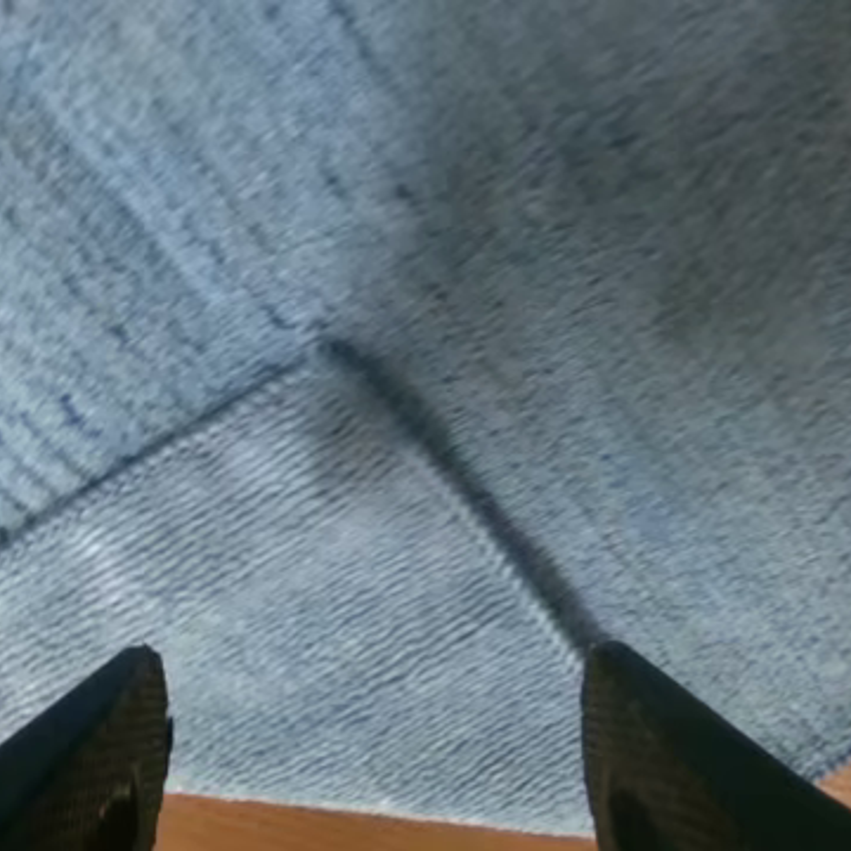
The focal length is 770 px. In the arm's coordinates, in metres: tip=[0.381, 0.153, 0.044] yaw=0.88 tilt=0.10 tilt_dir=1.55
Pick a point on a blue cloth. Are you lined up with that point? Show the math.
Blue cloth: pixel (362, 346)
Going straight down, the gripper lands at: (341, 502)
Offset right in the picture ≈ 0.004 m
Offset up in the picture ≈ 0.032 m
Picture right, in the arm's axes = (cos(yaw), sin(yaw)) = (cos(0.88), sin(0.88)) = (0.637, 0.771)
Picture up, in the arm's axes = (-sin(yaw), cos(yaw)) = (-0.771, 0.637)
Move = offset right × picture right + offset up × picture up = 0.004 × (0.637, 0.771) + 0.032 × (-0.771, 0.637) = (-0.022, 0.023) m
Target = tip + move = (0.381, 0.153) + (-0.022, 0.023) = (0.359, 0.176) m
Distance to move = √((-0.022)² + 0.023²) = 0.032 m
Lined up (within 0.02 m)? 0.032 ≥ 0.02, so no
